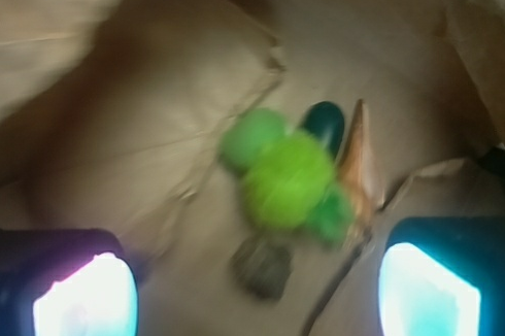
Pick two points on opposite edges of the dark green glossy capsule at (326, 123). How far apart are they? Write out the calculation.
Actual size: about 2.4 cm
Edges: (310, 108), (343, 139)
Apparent size = sqrt((343 - 310)^2 + (139 - 108)^2) = 45 px
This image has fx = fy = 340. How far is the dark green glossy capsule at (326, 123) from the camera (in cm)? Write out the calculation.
Distance = focal length * actual size / apparent size = 340 * 2.4 / 45 = 18.1 cm
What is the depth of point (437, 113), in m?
0.200
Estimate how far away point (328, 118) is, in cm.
18.3
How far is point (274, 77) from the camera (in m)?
0.190
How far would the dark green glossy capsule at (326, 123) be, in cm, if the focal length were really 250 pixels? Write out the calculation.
Distance = focal length * actual size / apparent size = 250 * 2.4 / 45 = 13.3 cm
